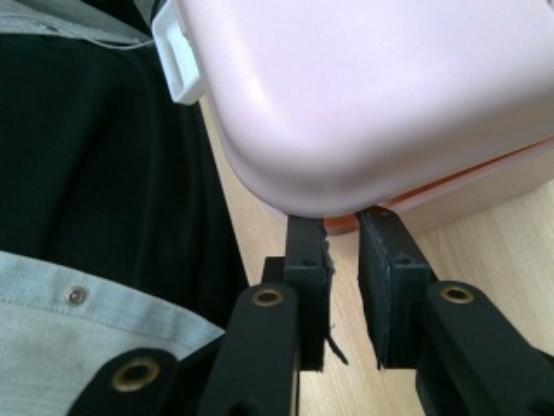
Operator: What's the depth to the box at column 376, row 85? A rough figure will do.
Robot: 7 centimeters.
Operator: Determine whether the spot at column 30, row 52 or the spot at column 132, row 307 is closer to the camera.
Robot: The spot at column 132, row 307.
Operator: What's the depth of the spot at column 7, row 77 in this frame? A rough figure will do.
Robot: 24 centimeters.
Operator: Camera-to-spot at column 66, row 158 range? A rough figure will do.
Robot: 24 centimeters.
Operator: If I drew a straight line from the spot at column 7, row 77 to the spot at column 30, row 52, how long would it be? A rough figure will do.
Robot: 3 centimeters.
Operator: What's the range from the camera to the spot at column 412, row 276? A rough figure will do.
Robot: 7 centimeters.
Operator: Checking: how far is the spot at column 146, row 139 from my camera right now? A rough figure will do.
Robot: 28 centimeters.
